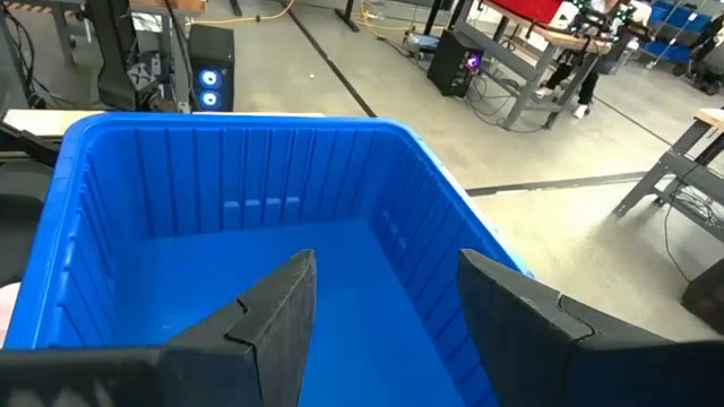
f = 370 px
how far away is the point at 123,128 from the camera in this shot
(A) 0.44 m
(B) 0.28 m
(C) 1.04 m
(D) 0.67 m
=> (A)
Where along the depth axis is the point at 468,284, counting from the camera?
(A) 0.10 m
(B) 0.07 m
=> (A)
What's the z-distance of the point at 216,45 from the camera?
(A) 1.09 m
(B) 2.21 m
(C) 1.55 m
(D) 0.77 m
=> (B)
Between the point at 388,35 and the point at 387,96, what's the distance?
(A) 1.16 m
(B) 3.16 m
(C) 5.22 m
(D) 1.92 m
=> (D)
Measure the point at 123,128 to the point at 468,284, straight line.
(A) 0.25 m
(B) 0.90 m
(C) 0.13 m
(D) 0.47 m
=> (D)
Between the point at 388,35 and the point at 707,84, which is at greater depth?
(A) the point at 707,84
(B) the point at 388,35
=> (A)
